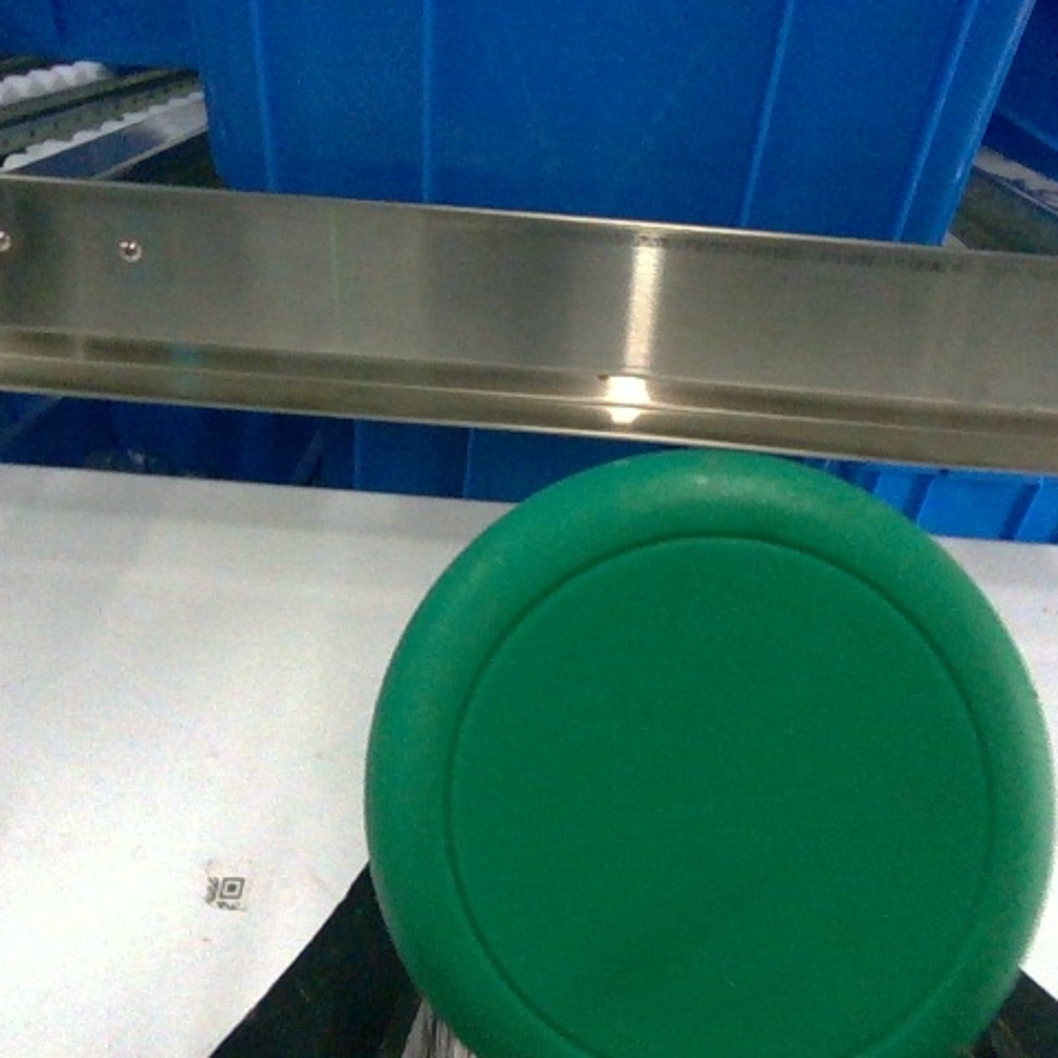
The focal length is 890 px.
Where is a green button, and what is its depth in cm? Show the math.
Position in the image: (702, 761)
Endpoints: (366, 753), (1050, 753)
Size in the image = 1050 - 366 = 684 px
Physical size: about 5.1 cm
Distance = focal length * physical size / size in the image = 890 * 5.1 / 684 = 6.6 cm
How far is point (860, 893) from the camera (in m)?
0.064
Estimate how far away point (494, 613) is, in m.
0.063
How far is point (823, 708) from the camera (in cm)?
6.3
